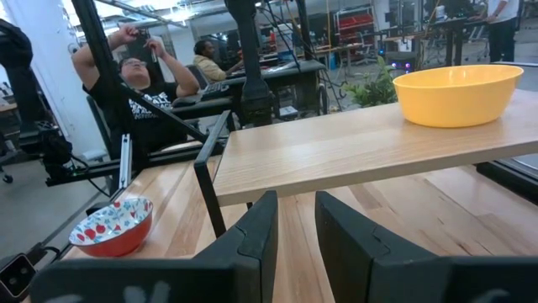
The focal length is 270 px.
**Question:** To get to the mini bowl at (129, 215) in this view, which way must the yellow bowl at (456, 96) slide, left or right?
**Answer:** left

**Question:** On the screen, to get to the mini bowl at (129, 215), which vertical direction does the yellow bowl at (456, 96) need to take?
**Answer:** down

**Question:** Tell me whether the yellow bowl at (456, 96) has to head closer to the camera or farther from the camera to reach the mini bowl at (129, 215).
**Answer:** farther

